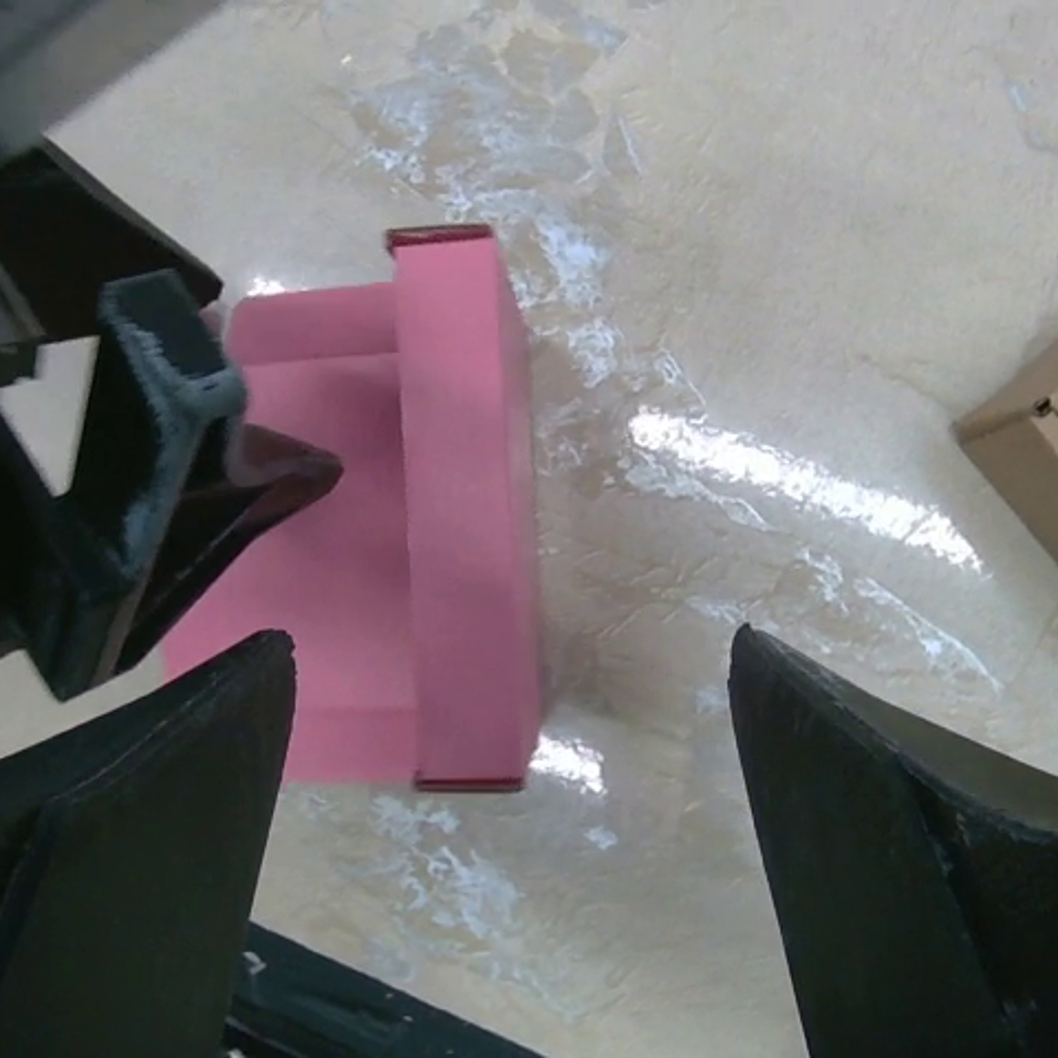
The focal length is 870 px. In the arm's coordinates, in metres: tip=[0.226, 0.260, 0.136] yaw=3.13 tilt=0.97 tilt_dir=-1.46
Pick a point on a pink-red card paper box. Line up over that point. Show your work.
Pink-red card paper box: pixel (349, 583)
Where the gripper would land: (580, 632)
Error right in the image: about -0.074 m
Error up in the image: about 0.016 m
Image right, in the arm's axes = (cos(yaw), sin(yaw)) = (cos(3.13), sin(3.13)) = (-1.000, 0.012)
Image up, in the arm's axes = (-sin(yaw), cos(yaw)) = (-0.012, -1.000)
Move = error right * image right + error up * image up = -0.074 * (-1.000, 0.012) + 0.016 * (-0.012, -1.000) = (0.074, -0.017) m
Goal = tip + move = (0.226, 0.260) + (0.074, -0.017) = (0.300, 0.243) m
Length of the move = sqrt(0.074^2 + (-0.017)^2) = 0.076 m
Lined up before moving (within 0.02 m)? 0.076 >= 0.02, so no
